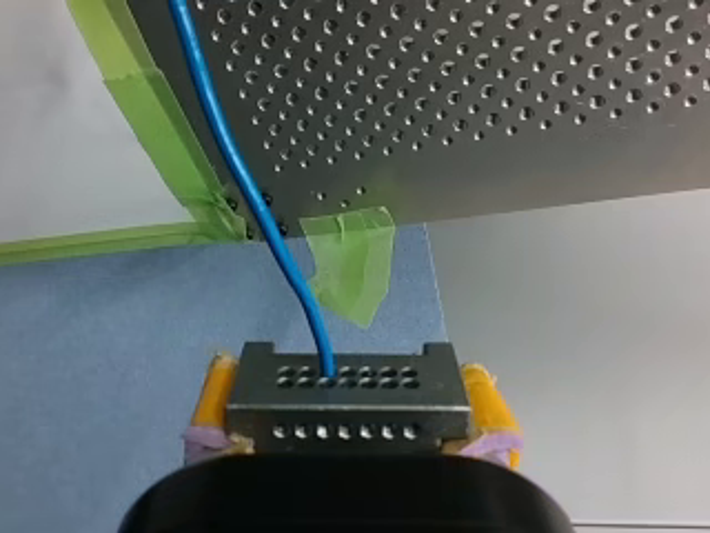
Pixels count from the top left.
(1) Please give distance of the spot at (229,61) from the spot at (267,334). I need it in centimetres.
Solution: 33.8
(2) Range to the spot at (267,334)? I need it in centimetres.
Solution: 69.2
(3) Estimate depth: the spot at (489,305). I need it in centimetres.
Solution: 68.5
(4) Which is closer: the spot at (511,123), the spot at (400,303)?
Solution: spot at (511,123)
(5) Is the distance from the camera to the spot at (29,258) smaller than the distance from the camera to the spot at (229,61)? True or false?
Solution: false
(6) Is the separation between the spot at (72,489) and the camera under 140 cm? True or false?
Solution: true
